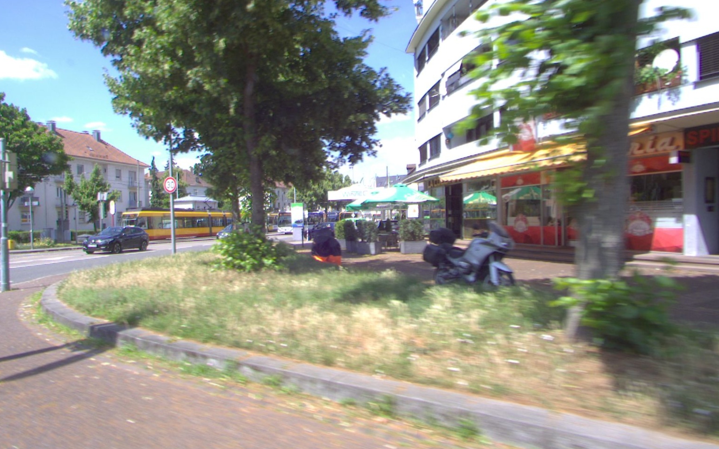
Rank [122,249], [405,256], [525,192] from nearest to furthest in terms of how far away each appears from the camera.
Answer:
1. [405,256]
2. [525,192]
3. [122,249]

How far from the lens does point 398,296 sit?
21.0ft

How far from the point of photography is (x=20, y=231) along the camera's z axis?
1785 inches

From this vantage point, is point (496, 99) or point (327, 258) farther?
point (327, 258)

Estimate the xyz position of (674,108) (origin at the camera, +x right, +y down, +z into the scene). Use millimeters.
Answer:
(8083, -2883, 12292)

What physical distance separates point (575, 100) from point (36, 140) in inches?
1640

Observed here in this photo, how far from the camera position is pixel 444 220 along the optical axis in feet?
77.7

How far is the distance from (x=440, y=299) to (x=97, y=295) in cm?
501

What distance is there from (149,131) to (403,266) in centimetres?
800

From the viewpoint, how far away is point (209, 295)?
6.74 m

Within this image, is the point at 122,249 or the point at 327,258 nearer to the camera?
the point at 327,258

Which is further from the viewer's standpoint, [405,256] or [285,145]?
[405,256]

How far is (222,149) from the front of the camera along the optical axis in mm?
11994

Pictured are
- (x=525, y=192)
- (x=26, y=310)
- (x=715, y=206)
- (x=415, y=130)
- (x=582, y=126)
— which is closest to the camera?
(x=582, y=126)

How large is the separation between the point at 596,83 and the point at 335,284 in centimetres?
539

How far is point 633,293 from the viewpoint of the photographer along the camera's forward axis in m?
3.88

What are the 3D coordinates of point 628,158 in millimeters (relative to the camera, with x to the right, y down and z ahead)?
(2076, -491, 3680)

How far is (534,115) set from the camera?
150 inches

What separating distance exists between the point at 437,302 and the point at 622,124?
293cm

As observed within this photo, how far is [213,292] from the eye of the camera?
7.13 meters

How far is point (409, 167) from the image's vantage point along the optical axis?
73118 millimetres

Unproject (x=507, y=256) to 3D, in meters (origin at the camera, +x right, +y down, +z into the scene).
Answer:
(2.46, 0.51, 7.80)

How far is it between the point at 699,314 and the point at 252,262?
25.2ft
